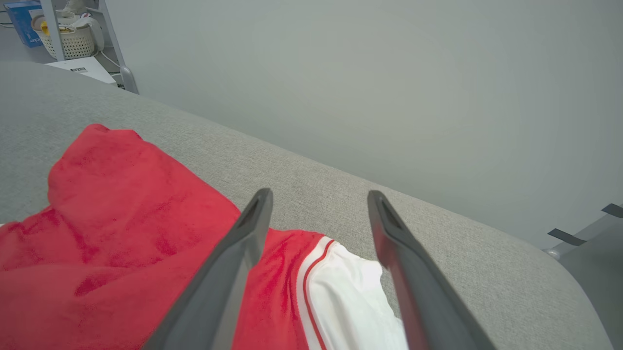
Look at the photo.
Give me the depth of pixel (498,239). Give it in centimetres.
About 31.4 cm.
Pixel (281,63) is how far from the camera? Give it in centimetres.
About 44.5 cm.
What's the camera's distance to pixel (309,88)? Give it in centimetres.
About 45.5 cm.
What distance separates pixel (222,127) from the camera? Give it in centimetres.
About 36.1 cm.
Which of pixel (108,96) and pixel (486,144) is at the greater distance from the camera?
Pixel (486,144).
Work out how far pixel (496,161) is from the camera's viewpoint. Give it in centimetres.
About 40.7 cm.
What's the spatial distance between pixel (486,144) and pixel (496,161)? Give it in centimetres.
About 4.0 cm.
